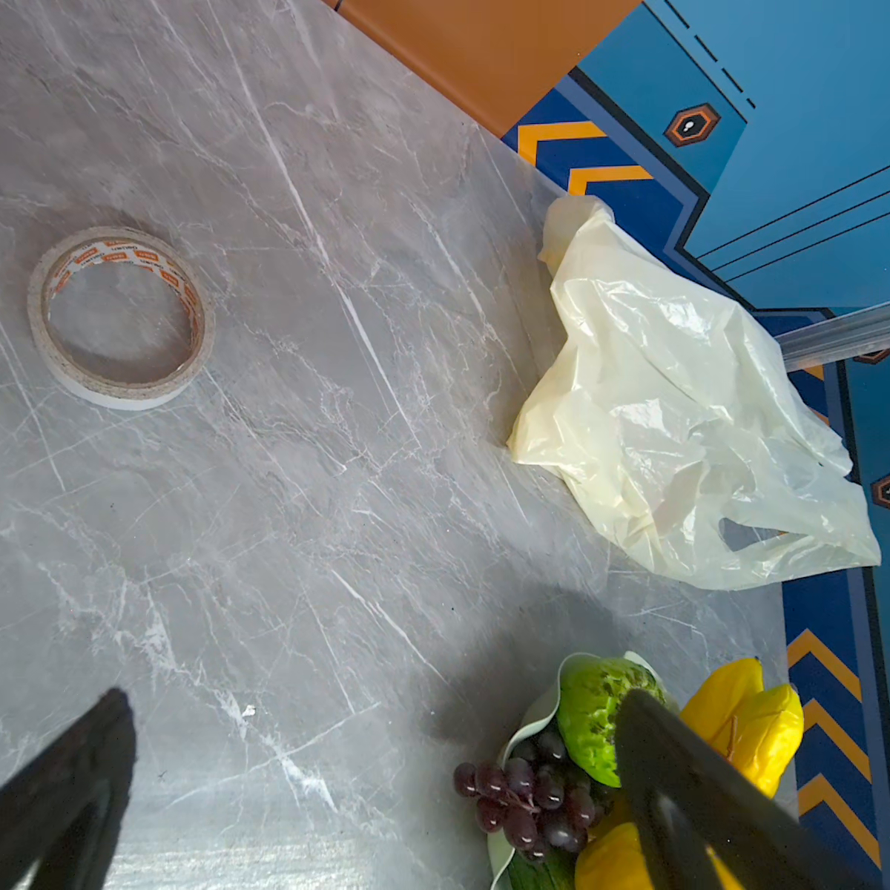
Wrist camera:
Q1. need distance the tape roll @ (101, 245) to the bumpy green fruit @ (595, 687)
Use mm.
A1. It comes to 388 millimeters.

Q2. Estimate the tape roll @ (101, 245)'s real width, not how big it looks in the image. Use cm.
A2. Around 9.1 centimeters, I'd say.

